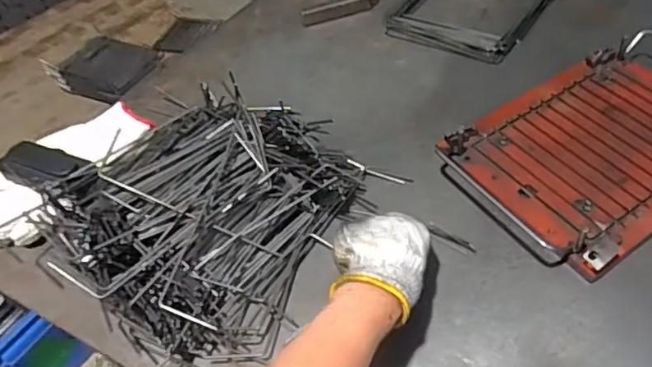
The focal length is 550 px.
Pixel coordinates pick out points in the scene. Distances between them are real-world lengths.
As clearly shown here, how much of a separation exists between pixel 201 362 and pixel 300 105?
0.35m

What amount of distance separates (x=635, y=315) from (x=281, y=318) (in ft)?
1.10

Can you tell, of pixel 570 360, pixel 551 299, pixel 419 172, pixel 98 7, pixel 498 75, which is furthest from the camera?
pixel 98 7

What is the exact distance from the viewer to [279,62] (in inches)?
32.02

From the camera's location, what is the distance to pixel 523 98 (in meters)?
0.68

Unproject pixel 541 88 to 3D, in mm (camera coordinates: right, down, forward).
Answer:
(279, -124, 688)

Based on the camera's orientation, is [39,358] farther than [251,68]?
Yes

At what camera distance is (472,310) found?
19.79 inches

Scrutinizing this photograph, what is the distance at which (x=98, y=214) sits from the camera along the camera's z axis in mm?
557

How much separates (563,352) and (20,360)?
1121 millimetres

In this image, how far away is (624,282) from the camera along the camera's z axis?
0.49 m

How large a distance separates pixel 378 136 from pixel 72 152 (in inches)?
13.93

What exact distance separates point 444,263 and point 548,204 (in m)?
0.13

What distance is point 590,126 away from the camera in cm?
62.6

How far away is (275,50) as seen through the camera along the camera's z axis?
84.2 centimetres

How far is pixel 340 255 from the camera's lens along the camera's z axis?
1.563 feet

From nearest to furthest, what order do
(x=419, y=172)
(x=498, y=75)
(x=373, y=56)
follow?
(x=419, y=172)
(x=498, y=75)
(x=373, y=56)

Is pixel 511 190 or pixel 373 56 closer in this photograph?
pixel 511 190

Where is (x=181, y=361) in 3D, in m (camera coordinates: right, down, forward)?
(-0.130, 0.165, 0.524)

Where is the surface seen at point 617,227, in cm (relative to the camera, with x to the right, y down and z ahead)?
(29.8, 4.4, 52.1)

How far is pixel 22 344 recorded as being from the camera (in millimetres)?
1209

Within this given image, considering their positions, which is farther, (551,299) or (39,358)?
(39,358)

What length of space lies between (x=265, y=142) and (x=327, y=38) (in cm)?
30.0
